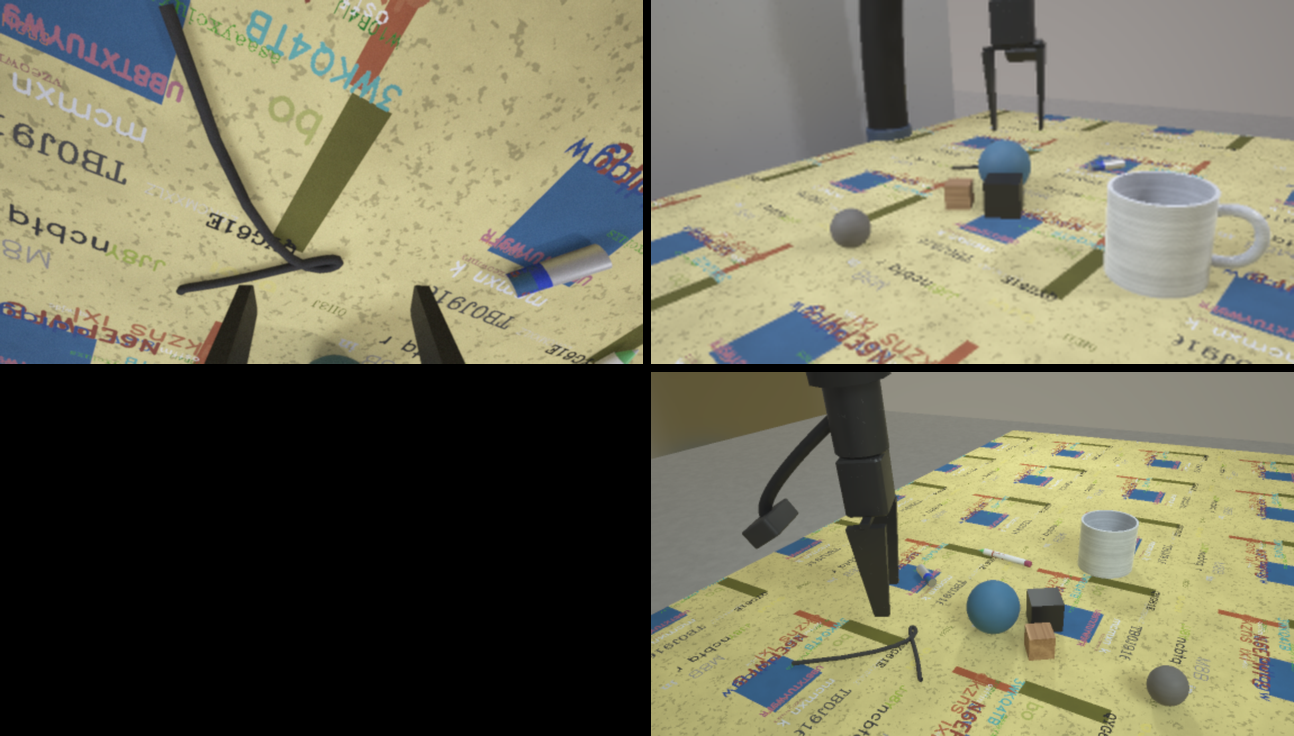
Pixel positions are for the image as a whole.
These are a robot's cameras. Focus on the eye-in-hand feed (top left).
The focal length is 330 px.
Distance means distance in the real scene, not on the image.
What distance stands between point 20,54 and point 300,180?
127 millimetres

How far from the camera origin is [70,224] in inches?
7.05

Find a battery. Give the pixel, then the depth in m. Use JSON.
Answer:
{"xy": [559, 270], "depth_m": 0.182}

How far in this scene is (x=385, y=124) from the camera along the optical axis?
151mm

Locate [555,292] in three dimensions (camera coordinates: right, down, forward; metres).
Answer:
(0.147, 0.069, 0.208)

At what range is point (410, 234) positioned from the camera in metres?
0.18

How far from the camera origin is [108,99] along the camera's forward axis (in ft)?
0.47

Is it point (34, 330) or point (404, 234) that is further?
point (34, 330)

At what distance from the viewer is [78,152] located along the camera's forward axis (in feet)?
0.52

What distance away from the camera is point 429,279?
0.20 metres

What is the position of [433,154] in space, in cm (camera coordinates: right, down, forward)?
(5.4, -1.3, 15.9)

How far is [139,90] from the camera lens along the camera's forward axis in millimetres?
143

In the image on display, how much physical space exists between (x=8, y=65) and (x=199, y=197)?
3.70 inches

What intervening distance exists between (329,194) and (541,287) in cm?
13.0

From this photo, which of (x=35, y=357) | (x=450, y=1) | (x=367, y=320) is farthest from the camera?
(x=35, y=357)

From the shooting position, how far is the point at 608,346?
236 millimetres

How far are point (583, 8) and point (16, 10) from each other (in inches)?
8.60

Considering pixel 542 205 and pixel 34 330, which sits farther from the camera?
pixel 34 330
